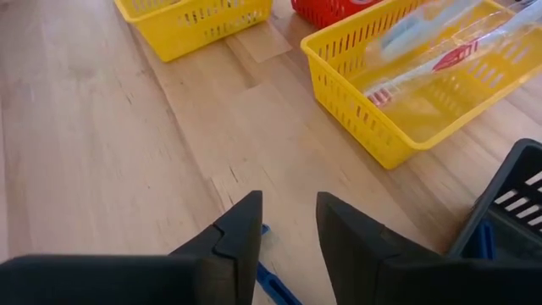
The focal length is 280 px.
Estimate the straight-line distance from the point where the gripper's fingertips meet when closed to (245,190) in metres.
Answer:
0.10

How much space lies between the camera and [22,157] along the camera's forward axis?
225mm

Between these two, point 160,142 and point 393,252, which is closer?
point 393,252

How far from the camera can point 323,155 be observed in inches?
8.47

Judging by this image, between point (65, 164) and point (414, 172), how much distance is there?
273 mm

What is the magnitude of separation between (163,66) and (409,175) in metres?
0.24

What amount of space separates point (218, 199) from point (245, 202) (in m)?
0.11

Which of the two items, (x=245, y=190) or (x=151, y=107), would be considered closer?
(x=245, y=190)

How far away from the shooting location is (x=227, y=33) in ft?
0.93

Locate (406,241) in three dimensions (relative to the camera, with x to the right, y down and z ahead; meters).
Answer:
(0.033, 0.021, 0.066)

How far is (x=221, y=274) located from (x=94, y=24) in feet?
1.20

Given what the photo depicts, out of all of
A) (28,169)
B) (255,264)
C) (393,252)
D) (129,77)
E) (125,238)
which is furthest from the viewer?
(129,77)

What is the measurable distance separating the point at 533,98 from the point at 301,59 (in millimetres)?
204

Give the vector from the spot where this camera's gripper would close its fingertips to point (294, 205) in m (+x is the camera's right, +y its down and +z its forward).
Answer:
(0.008, 0.018, 0.086)

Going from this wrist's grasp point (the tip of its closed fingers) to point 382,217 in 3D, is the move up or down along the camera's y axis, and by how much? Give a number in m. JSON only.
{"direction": "down", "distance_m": 0.025}

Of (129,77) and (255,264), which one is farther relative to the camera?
(129,77)

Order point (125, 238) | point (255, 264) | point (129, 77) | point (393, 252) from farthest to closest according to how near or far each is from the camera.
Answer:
point (129, 77)
point (125, 238)
point (255, 264)
point (393, 252)

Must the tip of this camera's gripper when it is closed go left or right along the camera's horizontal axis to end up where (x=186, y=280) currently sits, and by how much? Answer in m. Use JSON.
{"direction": "left", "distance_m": 0.021}

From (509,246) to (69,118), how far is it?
35.0 centimetres

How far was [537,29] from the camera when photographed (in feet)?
0.64

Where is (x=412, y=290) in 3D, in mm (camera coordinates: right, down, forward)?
(25, 23, 47)

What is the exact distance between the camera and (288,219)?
7.51 inches

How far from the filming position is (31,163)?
221 millimetres

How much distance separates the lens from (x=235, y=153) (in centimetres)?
21.9

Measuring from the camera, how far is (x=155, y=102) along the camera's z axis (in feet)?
0.82

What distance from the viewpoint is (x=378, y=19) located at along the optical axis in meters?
0.22

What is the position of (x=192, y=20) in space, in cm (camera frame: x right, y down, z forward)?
(-6.8, -12.1, 24.9)
